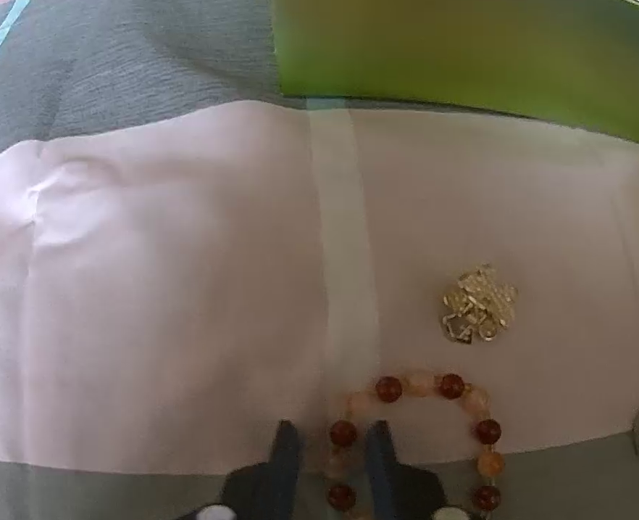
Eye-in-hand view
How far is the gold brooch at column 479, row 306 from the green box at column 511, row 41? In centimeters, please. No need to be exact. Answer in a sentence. Measured point to point, the gold brooch at column 479, row 306 and the green box at column 511, row 41 are 9 cm apart.
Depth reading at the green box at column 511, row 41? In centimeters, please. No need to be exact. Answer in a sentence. Measured from the camera, the green box at column 511, row 41 is 13 cm away.
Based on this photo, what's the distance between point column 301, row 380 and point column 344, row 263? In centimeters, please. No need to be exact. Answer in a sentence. Point column 301, row 380 and point column 344, row 263 are 4 cm apart.
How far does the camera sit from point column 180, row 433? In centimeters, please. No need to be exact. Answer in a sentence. In camera coordinates, point column 180, row 433 has a depth of 12 cm.
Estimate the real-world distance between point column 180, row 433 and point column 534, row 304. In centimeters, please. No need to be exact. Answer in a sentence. From point column 180, row 433 to point column 534, row 304 it is 12 cm.
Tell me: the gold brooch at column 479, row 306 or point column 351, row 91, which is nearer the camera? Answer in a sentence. From the camera's viewpoint, the closer of the gold brooch at column 479, row 306 and point column 351, row 91 is the gold brooch at column 479, row 306.
